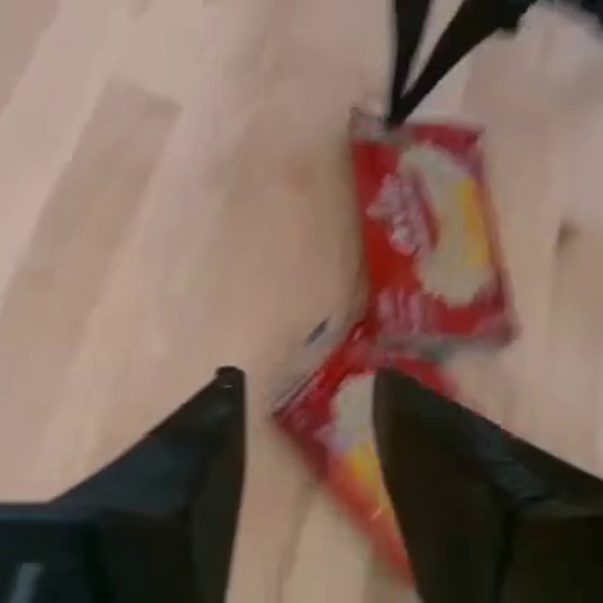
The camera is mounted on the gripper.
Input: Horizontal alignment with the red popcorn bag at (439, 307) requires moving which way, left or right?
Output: right
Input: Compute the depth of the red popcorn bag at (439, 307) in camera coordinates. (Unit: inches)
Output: 13.1 inches
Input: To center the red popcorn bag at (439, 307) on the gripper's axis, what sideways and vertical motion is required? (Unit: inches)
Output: 3.8 inches to the right, then 2.3 inches down
